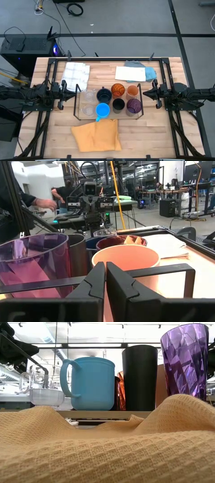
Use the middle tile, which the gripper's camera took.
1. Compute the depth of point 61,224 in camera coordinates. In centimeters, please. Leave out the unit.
120.6
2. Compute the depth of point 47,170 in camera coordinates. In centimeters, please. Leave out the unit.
437.7
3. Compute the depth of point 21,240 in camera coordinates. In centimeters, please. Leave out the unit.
19.0
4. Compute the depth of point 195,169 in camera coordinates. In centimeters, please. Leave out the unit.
404.0
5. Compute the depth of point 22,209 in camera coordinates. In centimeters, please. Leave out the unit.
67.0
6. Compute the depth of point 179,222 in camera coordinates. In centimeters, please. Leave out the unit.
387.0
